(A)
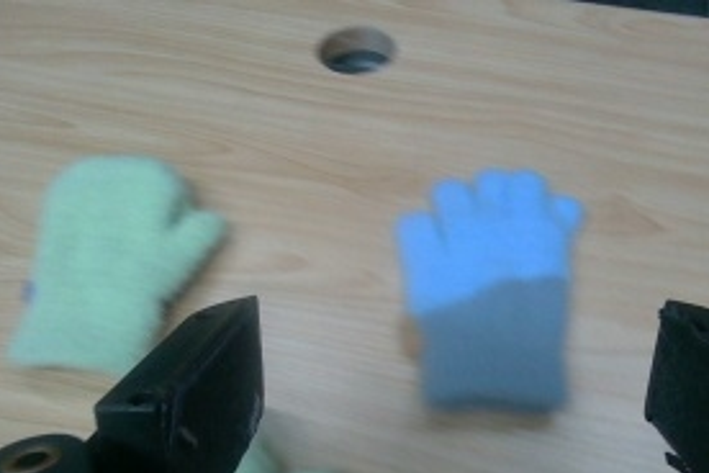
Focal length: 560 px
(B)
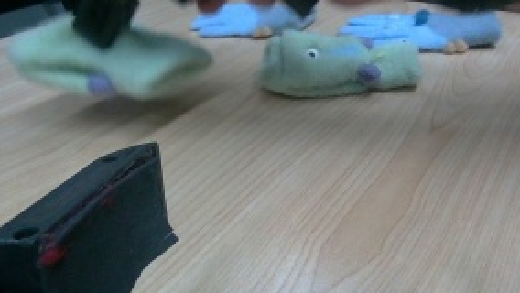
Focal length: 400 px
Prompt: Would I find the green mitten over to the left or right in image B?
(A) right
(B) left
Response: B

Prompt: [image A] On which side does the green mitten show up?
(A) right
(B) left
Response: B

